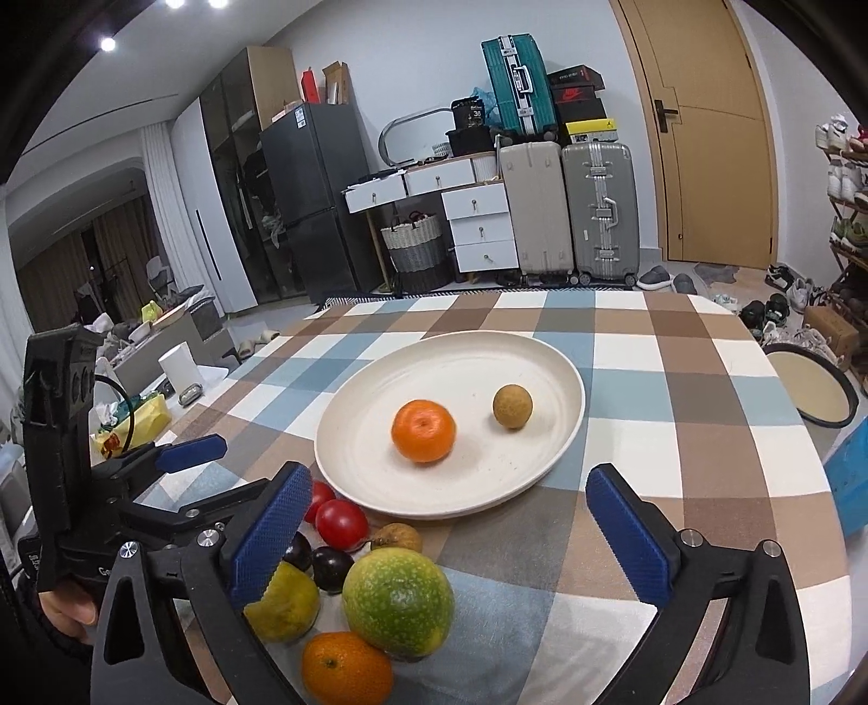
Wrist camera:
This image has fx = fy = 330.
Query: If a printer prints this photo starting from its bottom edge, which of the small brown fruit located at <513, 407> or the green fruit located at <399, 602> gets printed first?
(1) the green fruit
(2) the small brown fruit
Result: 1
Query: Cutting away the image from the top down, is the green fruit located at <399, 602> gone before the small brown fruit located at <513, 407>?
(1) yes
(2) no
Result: 2
